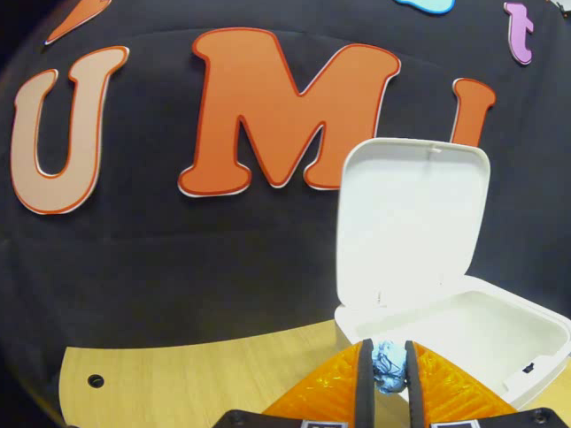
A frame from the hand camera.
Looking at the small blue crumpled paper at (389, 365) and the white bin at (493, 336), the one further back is the white bin.
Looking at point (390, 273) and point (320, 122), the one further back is point (320, 122).
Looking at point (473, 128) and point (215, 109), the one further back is point (473, 128).
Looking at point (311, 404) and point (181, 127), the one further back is point (181, 127).
